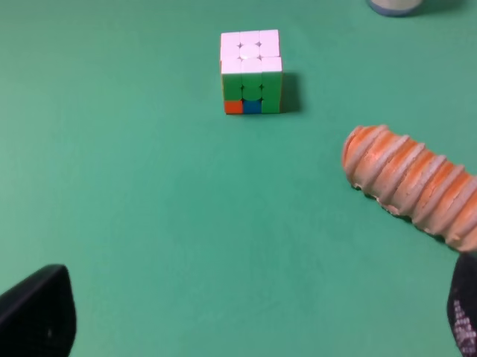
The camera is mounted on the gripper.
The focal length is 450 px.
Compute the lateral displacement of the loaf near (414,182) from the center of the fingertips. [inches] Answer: 5.2in right
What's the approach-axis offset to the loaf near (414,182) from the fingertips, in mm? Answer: about 225mm
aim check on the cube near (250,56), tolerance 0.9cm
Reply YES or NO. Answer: NO
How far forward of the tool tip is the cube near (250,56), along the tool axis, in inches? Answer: about 12.7in
